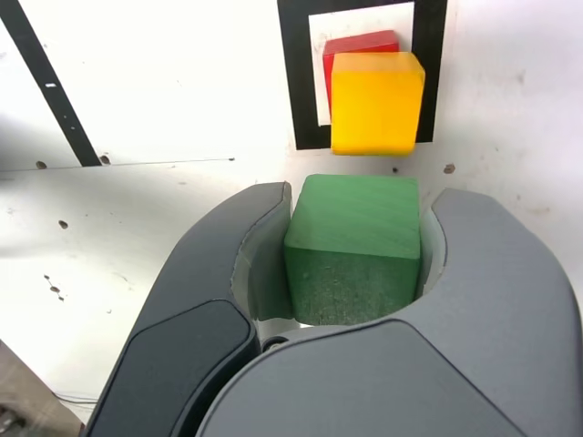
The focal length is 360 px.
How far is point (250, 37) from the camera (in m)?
0.23
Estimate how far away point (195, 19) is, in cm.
22.4
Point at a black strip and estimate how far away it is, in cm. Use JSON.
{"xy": [71, 123], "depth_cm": 28.2}
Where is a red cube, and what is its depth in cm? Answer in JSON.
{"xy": [377, 41], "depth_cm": 19.5}
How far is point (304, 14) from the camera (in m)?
0.21
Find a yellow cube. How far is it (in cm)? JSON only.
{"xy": [377, 86], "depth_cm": 15.4}
